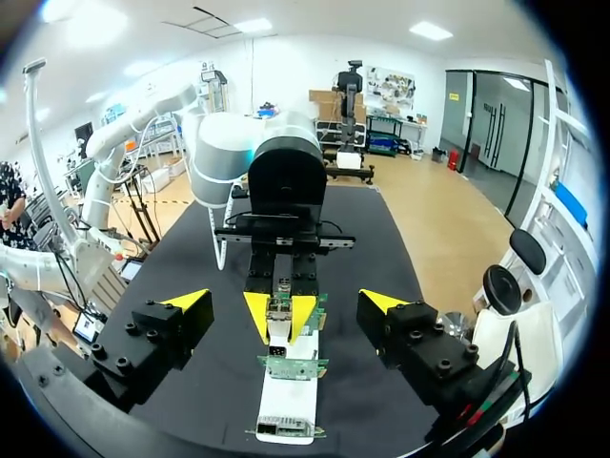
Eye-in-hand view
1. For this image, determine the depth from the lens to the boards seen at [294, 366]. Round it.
0.16 m.
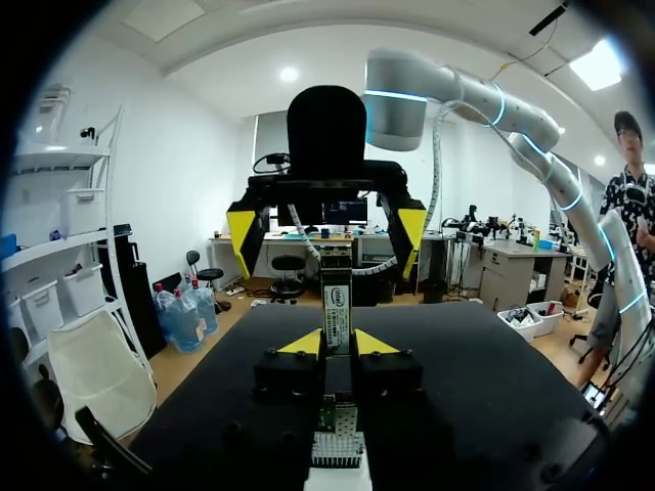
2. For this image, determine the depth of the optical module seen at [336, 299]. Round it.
0.11 m.
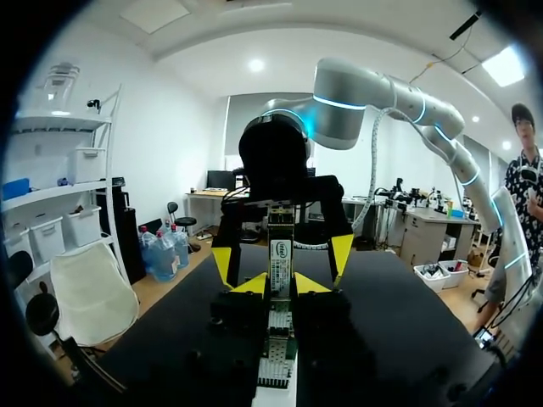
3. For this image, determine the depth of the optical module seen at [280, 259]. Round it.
0.10 m.
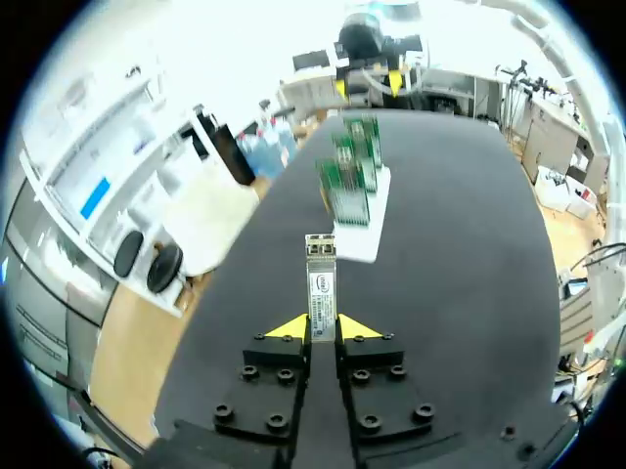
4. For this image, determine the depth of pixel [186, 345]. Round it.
0.30 m.
